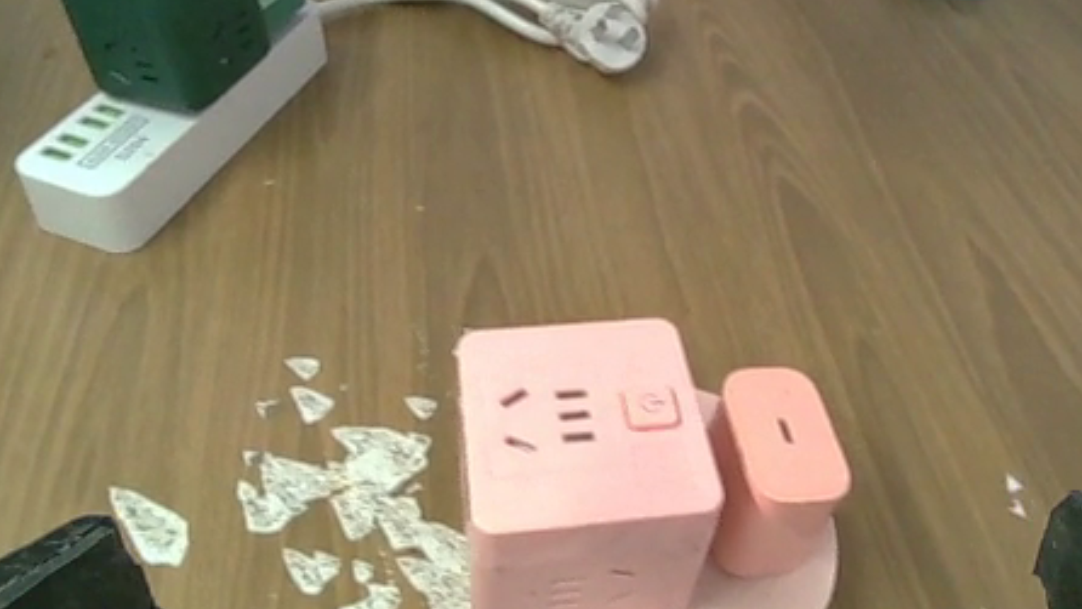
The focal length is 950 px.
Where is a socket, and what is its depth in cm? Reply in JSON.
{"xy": [590, 467], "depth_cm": 22.4}
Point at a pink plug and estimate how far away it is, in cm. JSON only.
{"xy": [784, 467], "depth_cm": 24.7}
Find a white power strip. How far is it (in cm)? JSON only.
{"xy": [110, 175], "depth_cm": 36.3}
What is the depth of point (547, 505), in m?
0.216
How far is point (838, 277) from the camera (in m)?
0.400
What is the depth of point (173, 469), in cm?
31.1
